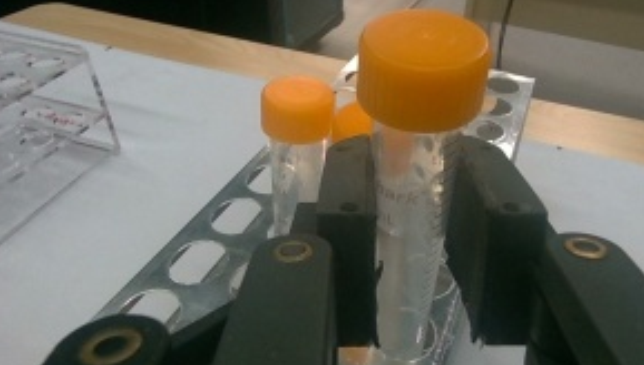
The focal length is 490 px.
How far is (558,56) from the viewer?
2.031 m

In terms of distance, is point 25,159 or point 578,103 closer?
point 25,159

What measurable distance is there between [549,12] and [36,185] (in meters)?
1.400

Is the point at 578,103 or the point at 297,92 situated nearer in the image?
the point at 297,92

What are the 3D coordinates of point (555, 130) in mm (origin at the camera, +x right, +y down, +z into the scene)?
(192, -43, 378)

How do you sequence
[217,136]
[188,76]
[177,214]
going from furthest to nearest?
[188,76]
[217,136]
[177,214]

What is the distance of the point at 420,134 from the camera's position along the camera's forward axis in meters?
0.071

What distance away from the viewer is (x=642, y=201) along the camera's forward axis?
28.8 cm

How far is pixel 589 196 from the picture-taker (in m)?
0.293

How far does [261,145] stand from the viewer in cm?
34.2

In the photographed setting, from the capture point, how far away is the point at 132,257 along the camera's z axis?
268mm

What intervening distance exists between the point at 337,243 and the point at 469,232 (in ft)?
0.076

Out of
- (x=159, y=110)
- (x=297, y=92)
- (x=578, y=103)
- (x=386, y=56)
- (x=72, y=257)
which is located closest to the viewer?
(x=386, y=56)

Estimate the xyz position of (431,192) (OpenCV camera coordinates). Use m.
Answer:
(0.019, 0.002, 0.083)

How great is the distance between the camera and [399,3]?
8.457ft

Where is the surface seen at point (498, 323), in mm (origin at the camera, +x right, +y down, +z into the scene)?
(29, 24, 78)

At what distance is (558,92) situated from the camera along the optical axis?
5.871 feet

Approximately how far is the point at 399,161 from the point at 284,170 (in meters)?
0.074

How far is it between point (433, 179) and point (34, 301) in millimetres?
236

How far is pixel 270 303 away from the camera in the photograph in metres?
0.063

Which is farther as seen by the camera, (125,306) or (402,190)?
(125,306)

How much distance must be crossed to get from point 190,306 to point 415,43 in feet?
0.369

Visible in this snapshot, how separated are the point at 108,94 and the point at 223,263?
0.953ft
